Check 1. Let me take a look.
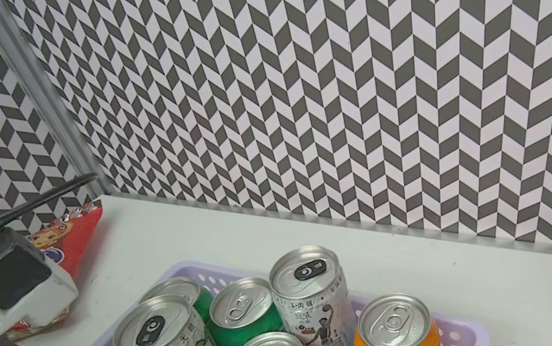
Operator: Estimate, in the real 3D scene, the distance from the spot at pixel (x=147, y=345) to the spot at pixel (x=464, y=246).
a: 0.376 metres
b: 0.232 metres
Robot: a
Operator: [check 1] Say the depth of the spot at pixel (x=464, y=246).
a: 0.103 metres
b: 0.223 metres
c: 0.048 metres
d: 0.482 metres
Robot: d
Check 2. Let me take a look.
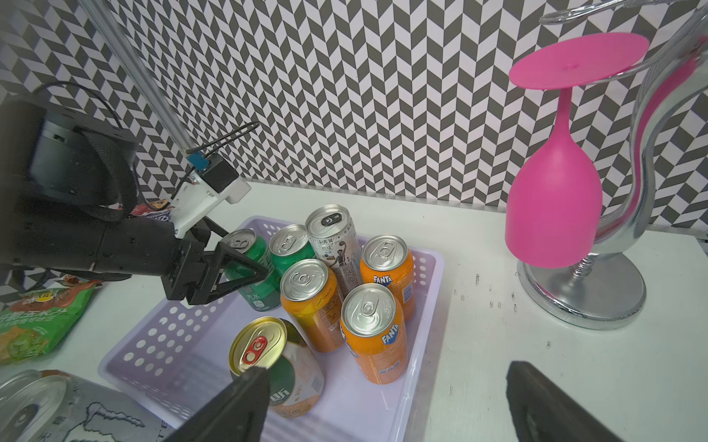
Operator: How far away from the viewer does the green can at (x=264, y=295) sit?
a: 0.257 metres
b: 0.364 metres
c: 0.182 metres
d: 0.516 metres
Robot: b
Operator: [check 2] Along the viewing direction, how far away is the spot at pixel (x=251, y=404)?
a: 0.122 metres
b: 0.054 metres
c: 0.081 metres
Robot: c
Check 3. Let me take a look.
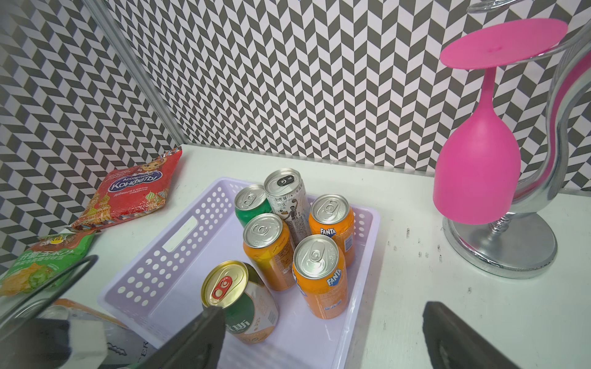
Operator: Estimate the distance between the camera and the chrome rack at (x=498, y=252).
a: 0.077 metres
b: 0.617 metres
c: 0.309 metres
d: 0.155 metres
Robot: c
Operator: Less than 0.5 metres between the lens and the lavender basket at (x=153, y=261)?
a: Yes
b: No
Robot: a
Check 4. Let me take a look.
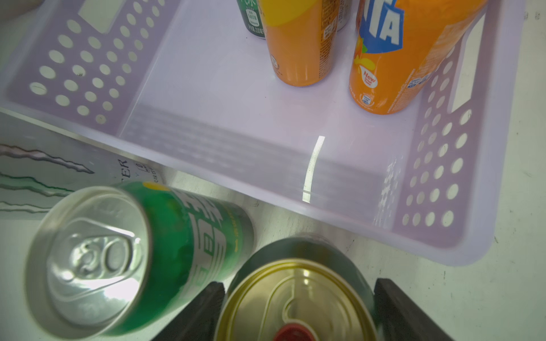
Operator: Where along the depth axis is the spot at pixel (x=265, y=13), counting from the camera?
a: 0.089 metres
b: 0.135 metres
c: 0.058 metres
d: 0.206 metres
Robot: b
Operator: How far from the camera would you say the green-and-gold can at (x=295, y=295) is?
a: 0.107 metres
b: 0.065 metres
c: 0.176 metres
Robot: b
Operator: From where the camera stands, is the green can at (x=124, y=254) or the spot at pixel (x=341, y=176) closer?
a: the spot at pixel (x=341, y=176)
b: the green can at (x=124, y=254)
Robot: b
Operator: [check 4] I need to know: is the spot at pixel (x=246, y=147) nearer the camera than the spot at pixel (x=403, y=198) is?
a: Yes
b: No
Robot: b
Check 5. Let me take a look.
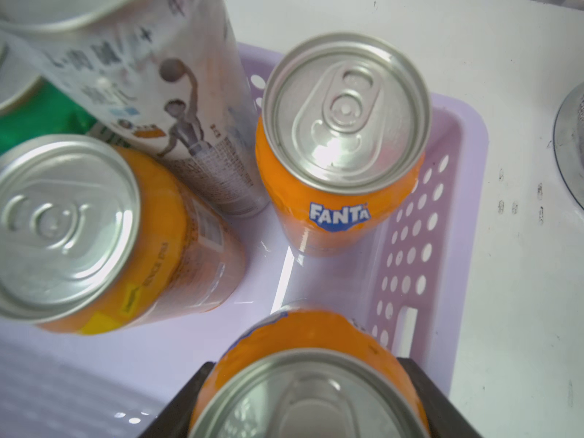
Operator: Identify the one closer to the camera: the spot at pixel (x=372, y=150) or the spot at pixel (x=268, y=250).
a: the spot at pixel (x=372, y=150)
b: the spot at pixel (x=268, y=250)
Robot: a
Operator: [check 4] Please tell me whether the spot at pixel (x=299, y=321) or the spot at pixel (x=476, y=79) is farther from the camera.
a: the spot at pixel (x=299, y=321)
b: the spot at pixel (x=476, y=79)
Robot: b
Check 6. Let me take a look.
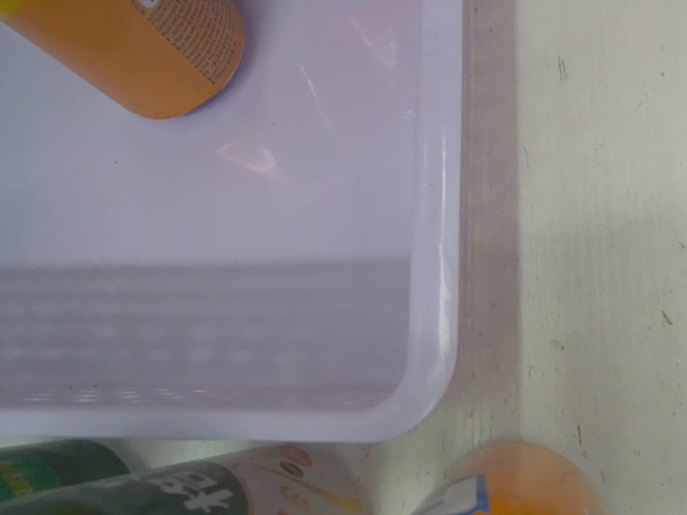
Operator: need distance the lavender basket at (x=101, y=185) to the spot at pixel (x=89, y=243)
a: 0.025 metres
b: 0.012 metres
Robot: a
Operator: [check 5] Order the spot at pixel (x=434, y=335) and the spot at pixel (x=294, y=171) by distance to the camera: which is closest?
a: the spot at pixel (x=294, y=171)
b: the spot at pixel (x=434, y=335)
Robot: a
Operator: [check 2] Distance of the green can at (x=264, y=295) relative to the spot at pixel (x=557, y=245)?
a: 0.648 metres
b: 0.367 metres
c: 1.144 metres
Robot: b
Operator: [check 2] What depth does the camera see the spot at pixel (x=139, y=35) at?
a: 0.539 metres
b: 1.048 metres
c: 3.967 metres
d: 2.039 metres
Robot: a
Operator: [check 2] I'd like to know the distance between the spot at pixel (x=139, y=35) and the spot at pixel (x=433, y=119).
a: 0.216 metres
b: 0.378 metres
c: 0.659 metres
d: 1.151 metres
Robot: c
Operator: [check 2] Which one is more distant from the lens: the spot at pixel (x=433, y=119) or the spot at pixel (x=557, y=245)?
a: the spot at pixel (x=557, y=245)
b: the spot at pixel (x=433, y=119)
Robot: b
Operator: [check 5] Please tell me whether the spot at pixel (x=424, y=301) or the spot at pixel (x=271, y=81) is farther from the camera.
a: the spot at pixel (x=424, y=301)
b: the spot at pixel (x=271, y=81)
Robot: a
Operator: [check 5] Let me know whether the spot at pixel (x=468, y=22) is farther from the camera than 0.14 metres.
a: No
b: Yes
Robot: b
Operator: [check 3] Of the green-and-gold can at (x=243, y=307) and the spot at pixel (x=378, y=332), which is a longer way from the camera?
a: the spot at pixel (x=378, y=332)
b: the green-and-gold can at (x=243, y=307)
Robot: a
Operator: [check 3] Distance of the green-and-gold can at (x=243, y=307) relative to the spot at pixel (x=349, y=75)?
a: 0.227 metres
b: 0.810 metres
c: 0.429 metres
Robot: c
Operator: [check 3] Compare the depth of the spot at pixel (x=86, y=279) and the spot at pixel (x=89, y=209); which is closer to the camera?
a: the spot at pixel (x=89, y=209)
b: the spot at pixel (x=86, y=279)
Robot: b
